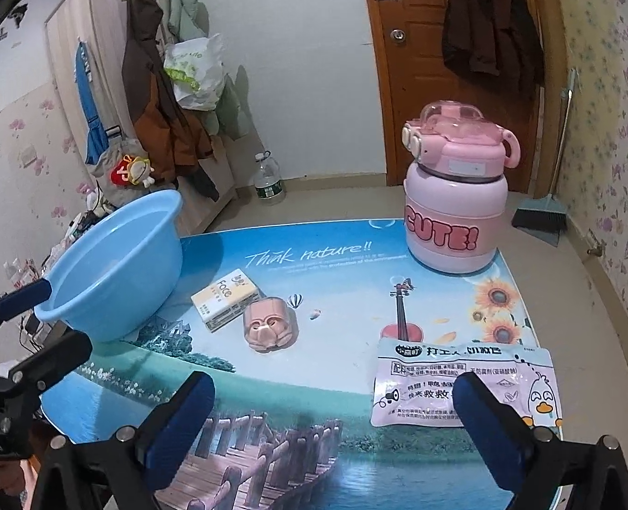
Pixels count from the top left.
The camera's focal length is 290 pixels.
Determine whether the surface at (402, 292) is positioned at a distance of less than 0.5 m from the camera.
yes
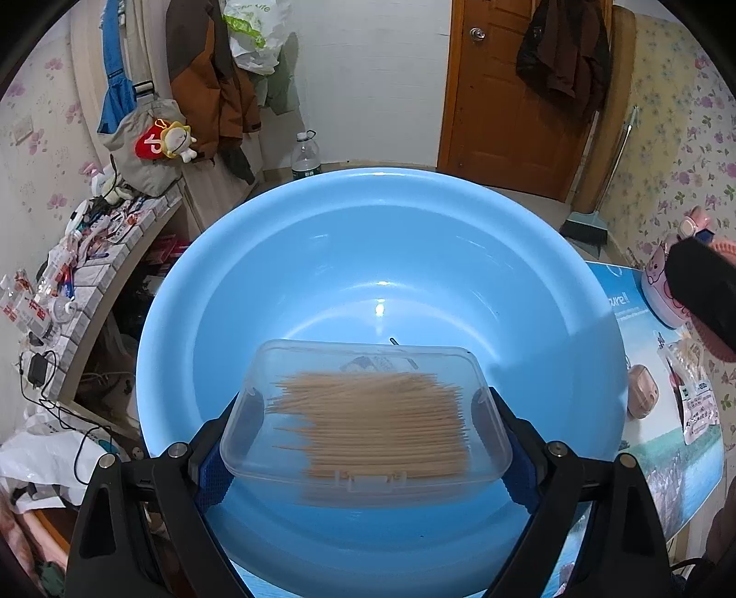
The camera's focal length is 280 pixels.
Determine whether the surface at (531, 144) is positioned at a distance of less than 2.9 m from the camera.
yes
